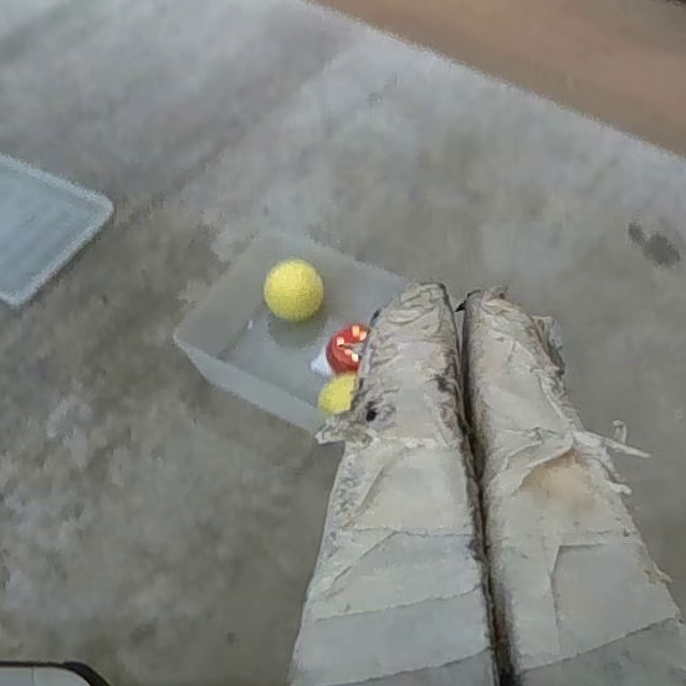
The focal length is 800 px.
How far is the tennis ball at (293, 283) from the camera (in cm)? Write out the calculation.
Physical size ≈ 6.8 cm
Edges: (293, 259), (293, 321)
Size in pixels = 321 - 259 = 62 px
Depth = focal length × physical size / size in pixels = 800 × 6.8 / 62 = 87.7 cm
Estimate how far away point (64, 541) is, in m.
0.774
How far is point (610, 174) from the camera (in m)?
1.007
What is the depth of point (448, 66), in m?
1.156
